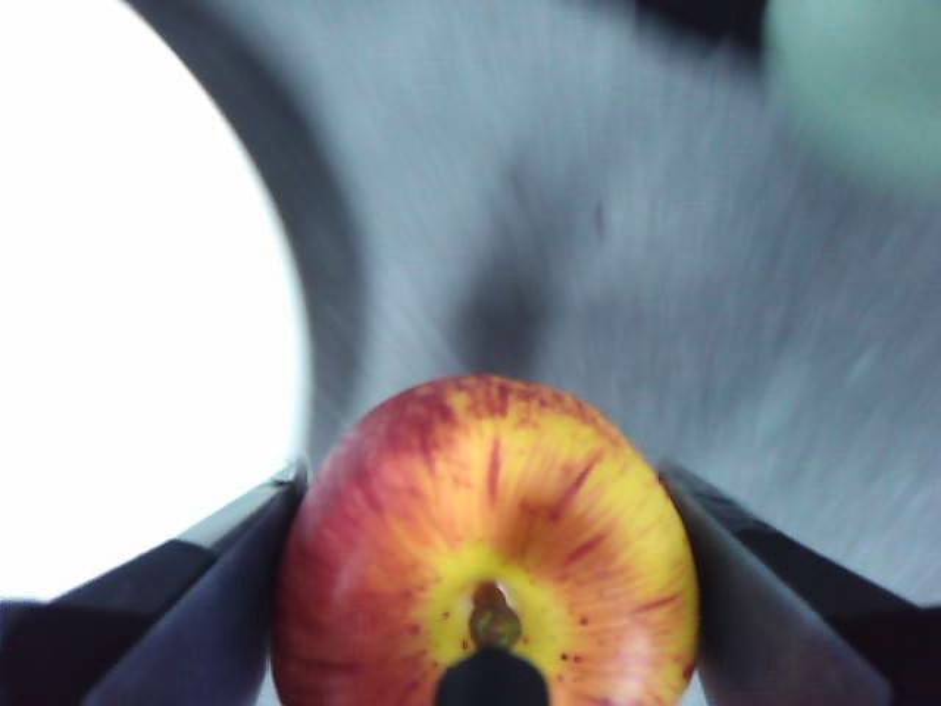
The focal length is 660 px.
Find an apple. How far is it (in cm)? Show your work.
Pixel: (481, 514)
Endpoints: (287, 540), (687, 540)
Apparent span = 687 - 287 = 400 px
Physical span ~ 6.1 cm
Depth = focal length * physical span / apparent span = 660 * 6.1 / 400 = 10.1 cm
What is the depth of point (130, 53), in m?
0.153
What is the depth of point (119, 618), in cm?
7.2
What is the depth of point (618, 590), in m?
0.093
